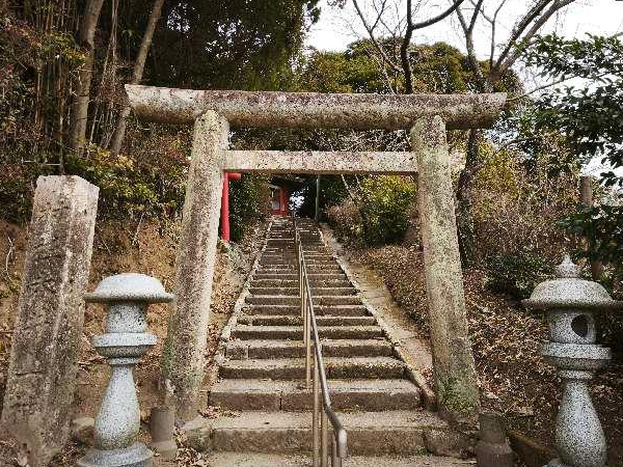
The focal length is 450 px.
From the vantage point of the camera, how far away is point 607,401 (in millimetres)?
4013

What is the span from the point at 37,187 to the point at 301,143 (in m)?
14.1

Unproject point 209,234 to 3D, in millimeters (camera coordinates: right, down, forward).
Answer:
(-980, 4, 4296)

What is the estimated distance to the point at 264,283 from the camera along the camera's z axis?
353 inches

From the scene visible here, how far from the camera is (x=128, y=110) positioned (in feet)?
21.2

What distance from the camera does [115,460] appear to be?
2.82 metres

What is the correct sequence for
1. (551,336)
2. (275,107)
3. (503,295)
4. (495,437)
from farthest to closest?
(503,295) → (275,107) → (495,437) → (551,336)

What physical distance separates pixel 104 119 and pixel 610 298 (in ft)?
21.6

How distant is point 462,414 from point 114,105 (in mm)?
6011

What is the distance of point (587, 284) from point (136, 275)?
2966 mm

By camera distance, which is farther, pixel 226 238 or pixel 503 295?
pixel 226 238

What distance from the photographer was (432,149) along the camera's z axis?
14.6ft

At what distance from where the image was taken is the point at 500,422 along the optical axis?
3543mm

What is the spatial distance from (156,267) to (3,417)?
4.16m

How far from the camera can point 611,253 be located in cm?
297

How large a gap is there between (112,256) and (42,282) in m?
3.04

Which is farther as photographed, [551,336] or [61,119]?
[61,119]

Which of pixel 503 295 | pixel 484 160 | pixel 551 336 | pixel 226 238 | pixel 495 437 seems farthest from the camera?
pixel 226 238

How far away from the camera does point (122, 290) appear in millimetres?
2950

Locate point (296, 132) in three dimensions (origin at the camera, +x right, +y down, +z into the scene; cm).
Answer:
(-52, -350, 1542)

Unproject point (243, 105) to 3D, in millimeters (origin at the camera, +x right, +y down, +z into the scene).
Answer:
(-679, -1281, 4458)

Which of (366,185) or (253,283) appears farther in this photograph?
(366,185)

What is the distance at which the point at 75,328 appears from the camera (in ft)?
10.8
